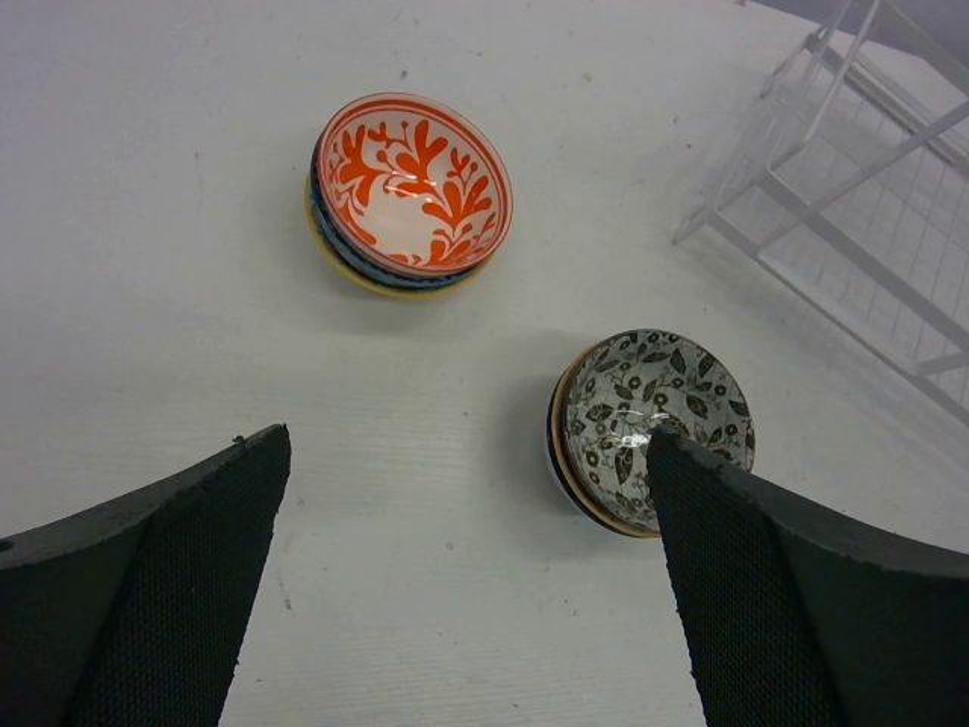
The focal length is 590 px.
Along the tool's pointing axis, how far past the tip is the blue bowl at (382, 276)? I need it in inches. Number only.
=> 7.0
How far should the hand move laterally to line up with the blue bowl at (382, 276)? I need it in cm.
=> left: 5.3
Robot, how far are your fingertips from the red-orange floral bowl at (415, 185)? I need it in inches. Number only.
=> 10.9
